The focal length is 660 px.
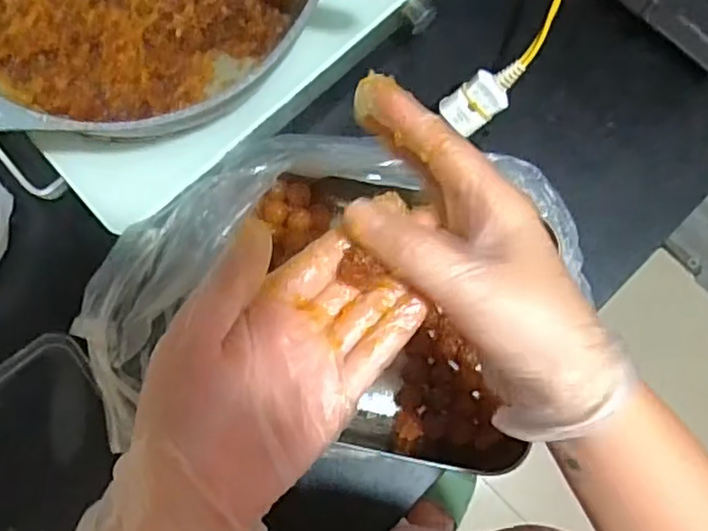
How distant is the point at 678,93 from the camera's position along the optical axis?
0.561 meters

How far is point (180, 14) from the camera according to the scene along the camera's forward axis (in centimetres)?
47.3

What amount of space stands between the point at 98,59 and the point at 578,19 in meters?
0.392

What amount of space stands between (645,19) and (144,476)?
1.739 feet

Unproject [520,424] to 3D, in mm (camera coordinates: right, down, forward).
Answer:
(73, 71, 294)

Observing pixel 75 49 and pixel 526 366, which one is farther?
pixel 75 49

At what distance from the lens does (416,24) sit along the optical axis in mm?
539

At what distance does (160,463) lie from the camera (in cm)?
25.0

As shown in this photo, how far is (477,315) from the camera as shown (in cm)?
27.1

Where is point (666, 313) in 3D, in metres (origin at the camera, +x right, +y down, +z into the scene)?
(0.605, 0.093, 1.308)

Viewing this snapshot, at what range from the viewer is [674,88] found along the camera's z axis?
1.841 feet

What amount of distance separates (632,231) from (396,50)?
0.249 metres

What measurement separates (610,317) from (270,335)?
3.733ft

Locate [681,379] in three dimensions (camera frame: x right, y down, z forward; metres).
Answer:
(0.632, 0.220, 1.302)

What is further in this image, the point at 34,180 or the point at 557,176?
the point at 557,176

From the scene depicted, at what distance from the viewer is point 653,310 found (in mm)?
1308

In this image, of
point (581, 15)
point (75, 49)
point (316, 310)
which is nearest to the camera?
point (316, 310)

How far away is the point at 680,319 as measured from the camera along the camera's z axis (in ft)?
4.283

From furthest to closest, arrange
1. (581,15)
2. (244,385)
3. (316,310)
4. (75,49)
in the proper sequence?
(581,15) > (75,49) > (316,310) > (244,385)

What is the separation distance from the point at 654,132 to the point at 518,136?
110 mm

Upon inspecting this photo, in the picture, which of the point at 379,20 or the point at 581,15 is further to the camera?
the point at 581,15

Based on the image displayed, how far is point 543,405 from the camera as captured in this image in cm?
28.0
